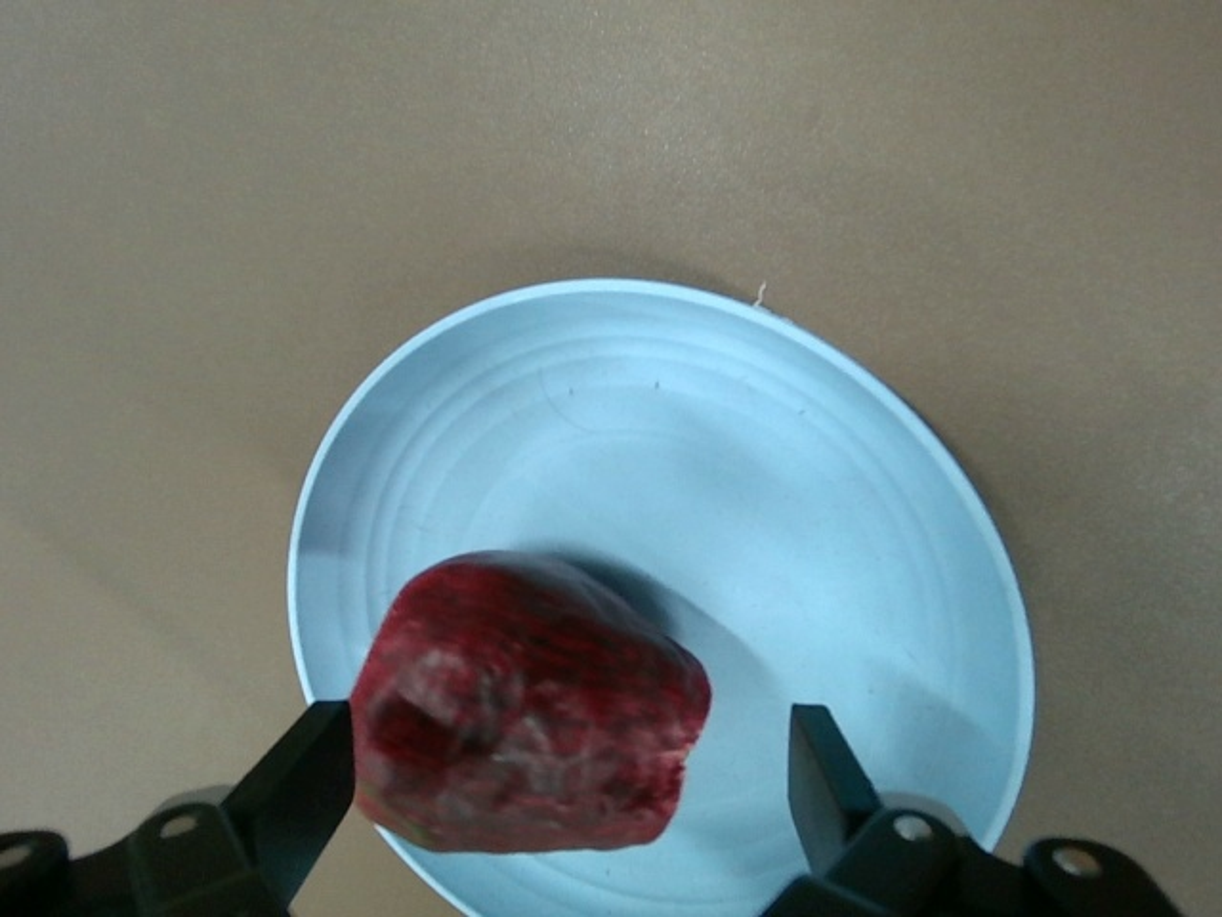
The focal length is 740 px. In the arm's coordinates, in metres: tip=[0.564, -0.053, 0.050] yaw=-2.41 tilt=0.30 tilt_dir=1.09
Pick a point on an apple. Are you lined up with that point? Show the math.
Apple: pixel (531, 703)
Spot straight below the gripper: (570, 746)
Error right in the picture ≈ 0.000 m
Error up in the picture ≈ 0.019 m
Picture right, in the arm's axes = (cos(yaw), sin(yaw)) = (cos(-2.41), sin(-2.41)) = (-0.744, -0.668)
Picture up, in the arm's axes = (-sin(yaw), cos(yaw)) = (0.668, -0.744)
Move = error right * picture right + error up * picture up = 0.000 * (-0.744, -0.668) + 0.019 * (0.668, -0.744) = (0.013, -0.014) m
Target = tip + move = (0.564, -0.053) + (0.013, -0.014) = (0.577, -0.067) m
Length of the move = sqrt(0.013^2 + (-0.014)^2) = 0.019 m
Lined up (within 0.02 m)? 0.019 < 0.02, so yes
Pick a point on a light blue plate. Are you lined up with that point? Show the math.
Light blue plate: pixel (839, 516)
Spot straight below the gripper: (570, 746)
Error right in the picture ≈ 0.056 m
Error up in the picture ≈ 0.044 m
Picture right, in the arm's axes = (cos(yaw), sin(yaw)) = (cos(-2.41), sin(-2.41)) = (-0.744, -0.668)
Picture up, in the arm's axes = (-sin(yaw), cos(yaw)) = (0.668, -0.744)
Move = error right * picture right + error up * picture up = 0.056 * (-0.744, -0.668) + 0.044 * (0.668, -0.744) = (-0.012, -0.070) m
Target = tip + move = (0.564, -0.053) + (-0.012, -0.070) = (0.552, -0.123) m
Length of the move = sqrt((-0.012)^2 + (-0.070)^2) = 0.071 m
Lined up (within 0.02 m)? 0.071 >= 0.02, so no
